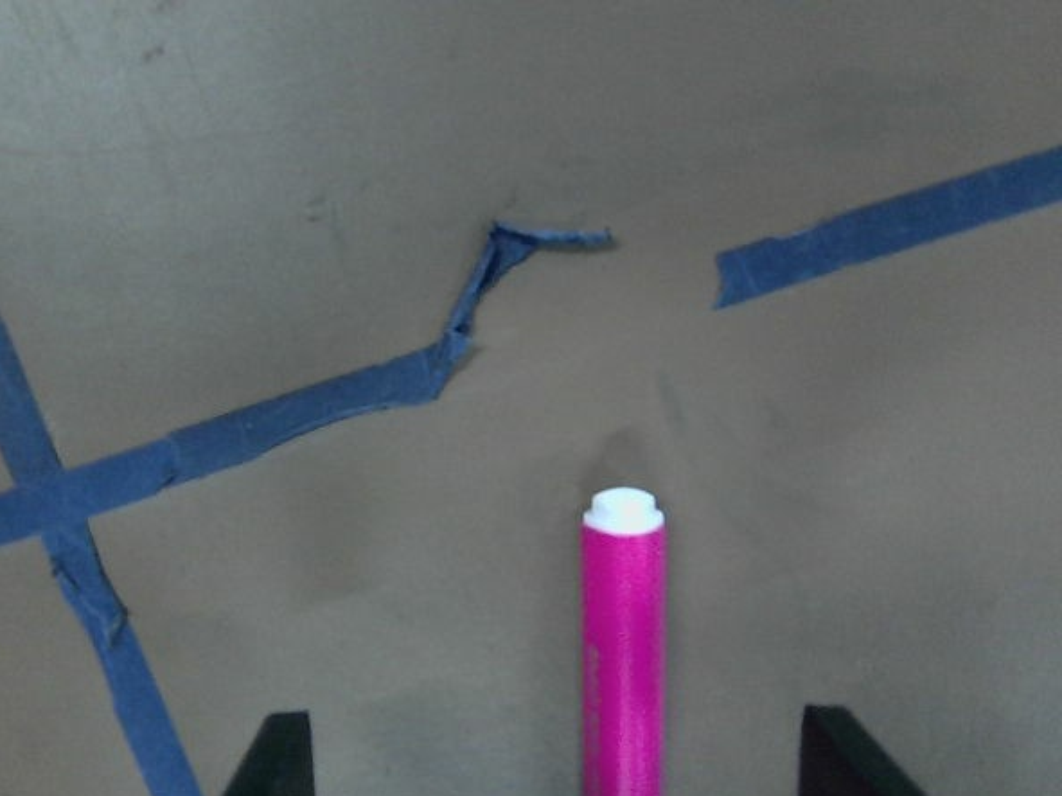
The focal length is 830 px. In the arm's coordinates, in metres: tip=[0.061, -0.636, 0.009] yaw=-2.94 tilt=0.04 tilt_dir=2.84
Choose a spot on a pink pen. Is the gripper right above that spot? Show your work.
Pink pen: pixel (624, 534)
Where the gripper would land: (547, 711)
Gap right in the picture ≈ 0.013 m
Gap up in the picture ≈ 0.039 m
Picture right, in the arm's axes = (cos(yaw), sin(yaw)) = (cos(-2.94), sin(-2.94)) = (-0.980, -0.200)
Picture up, in the arm's axes = (-sin(yaw), cos(yaw)) = (0.200, -0.980)
Move = gap right × picture right + gap up × picture up = 0.013 × (-0.980, -0.200) + 0.039 × (0.200, -0.980) = (-0.005, -0.041) m
Target = tip + move = (0.061, -0.636) + (-0.005, -0.041) = (0.056, -0.677) m
Length of the move = √((-0.005)² + (-0.041)²) = 0.041 m
Lined up (within 0.02 m)? 0.041 ≥ 0.02, so no
